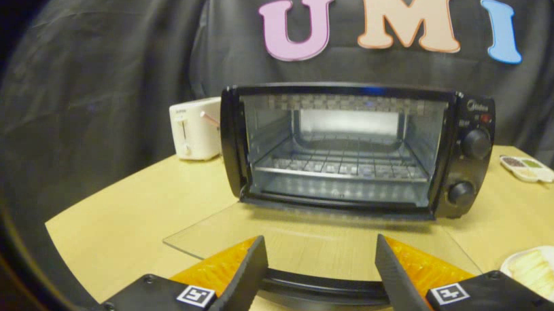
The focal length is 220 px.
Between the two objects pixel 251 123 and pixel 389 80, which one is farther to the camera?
pixel 389 80

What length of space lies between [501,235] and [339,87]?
1.132 feet

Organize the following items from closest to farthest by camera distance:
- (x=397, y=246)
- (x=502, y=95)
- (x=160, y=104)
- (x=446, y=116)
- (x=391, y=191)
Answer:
(x=397, y=246)
(x=446, y=116)
(x=391, y=191)
(x=502, y=95)
(x=160, y=104)

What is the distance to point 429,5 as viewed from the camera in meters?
0.438

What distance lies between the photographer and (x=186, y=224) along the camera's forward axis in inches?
12.60

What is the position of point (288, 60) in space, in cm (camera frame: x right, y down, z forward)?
(2.7, -39.5, 74.0)

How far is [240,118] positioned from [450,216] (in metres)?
0.354

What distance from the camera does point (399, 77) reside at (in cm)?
59.8

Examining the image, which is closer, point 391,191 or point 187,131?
point 391,191

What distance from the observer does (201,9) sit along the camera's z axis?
79.9 cm

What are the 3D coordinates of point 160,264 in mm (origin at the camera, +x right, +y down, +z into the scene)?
(-168, 163, 234)

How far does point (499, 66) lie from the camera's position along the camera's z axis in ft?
1.323

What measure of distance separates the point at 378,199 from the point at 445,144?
129 millimetres

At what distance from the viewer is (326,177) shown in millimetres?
323

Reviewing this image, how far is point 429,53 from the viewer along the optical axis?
51.8 centimetres

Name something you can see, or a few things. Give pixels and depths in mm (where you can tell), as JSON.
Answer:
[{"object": "small dish", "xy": [527, 169]}, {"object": "toaster oven", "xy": [361, 147], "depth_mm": 451}, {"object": "dark door handle", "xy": [320, 288], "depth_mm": 119}, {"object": "white toaster", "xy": [196, 129], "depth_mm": 519}, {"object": "food", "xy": [534, 271]}, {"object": "pale wooden table", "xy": [116, 225]}]

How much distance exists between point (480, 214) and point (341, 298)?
12.38 inches

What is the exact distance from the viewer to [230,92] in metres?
0.274
